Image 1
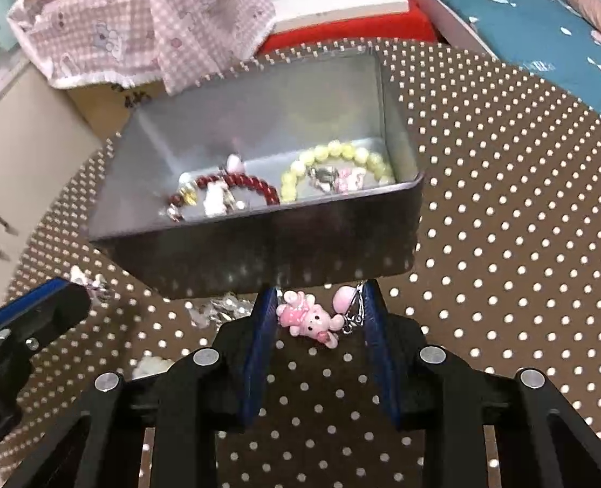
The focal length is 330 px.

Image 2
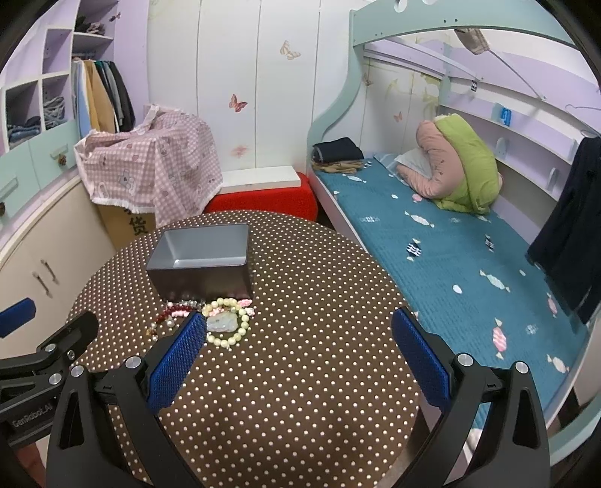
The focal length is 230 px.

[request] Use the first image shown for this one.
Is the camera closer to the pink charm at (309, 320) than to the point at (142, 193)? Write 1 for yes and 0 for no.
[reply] 1
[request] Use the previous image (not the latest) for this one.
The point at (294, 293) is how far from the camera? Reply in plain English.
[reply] About 16.4 centimetres.
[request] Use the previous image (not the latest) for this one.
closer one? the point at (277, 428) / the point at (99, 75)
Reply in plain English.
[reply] The point at (277, 428) is in front.
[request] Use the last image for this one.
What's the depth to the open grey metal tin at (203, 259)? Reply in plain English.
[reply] The open grey metal tin at (203, 259) sits about 37.6 centimetres away.
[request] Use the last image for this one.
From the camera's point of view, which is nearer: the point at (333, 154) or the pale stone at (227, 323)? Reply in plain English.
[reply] Going with the pale stone at (227, 323).
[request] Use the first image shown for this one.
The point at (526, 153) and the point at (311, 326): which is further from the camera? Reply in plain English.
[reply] That would be the point at (526, 153).
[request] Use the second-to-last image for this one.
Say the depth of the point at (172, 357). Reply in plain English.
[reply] Roughly 16.5 centimetres from the viewpoint.
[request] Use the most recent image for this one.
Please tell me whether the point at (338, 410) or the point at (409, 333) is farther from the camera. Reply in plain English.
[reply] The more distant is the point at (338, 410).
